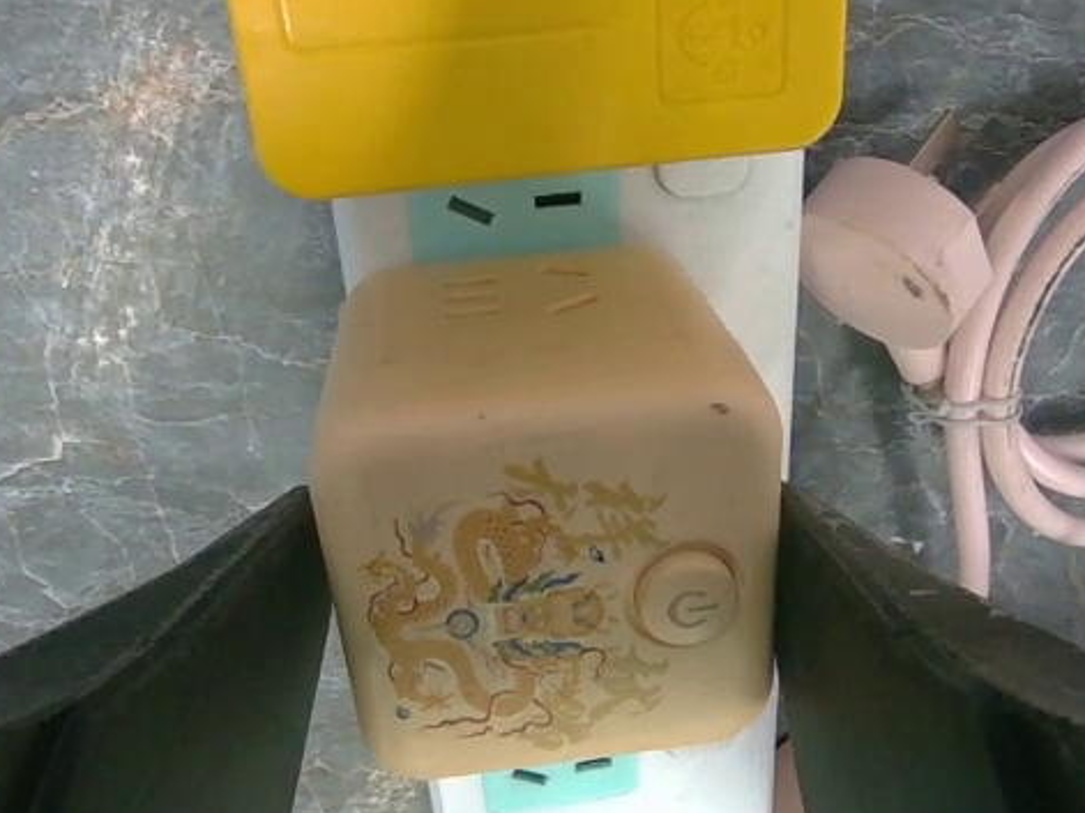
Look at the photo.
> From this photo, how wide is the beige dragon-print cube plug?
5.4 cm
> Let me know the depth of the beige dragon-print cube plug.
11.3 cm
